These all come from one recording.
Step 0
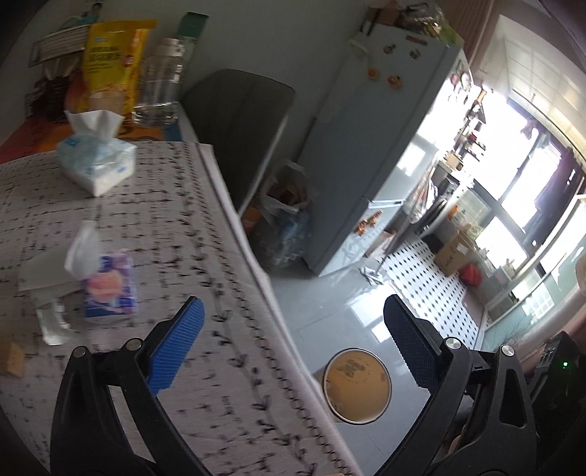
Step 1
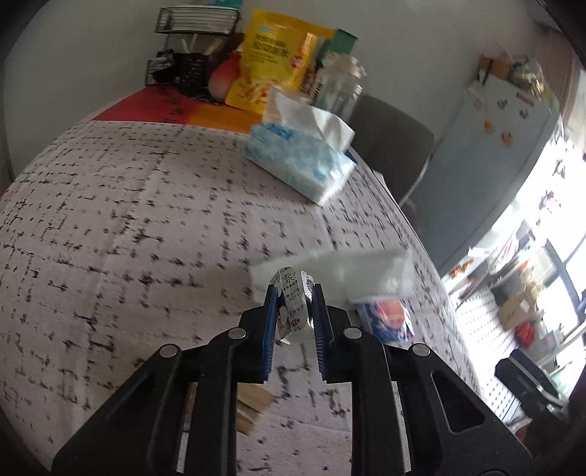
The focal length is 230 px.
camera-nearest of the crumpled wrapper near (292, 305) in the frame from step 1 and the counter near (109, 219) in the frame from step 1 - the crumpled wrapper
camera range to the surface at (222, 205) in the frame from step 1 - 23.9 centimetres
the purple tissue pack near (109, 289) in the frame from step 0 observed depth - 14.9 centimetres
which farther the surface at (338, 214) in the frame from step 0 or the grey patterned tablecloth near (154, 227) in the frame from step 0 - the surface at (338, 214) in the frame from step 0
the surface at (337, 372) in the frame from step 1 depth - 6.2 centimetres
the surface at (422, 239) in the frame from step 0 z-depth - 249.1 centimetres
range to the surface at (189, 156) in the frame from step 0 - 39.7 centimetres
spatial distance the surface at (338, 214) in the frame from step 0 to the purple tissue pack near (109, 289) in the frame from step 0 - 106.9 centimetres
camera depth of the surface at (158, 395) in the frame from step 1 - 4.1 centimetres
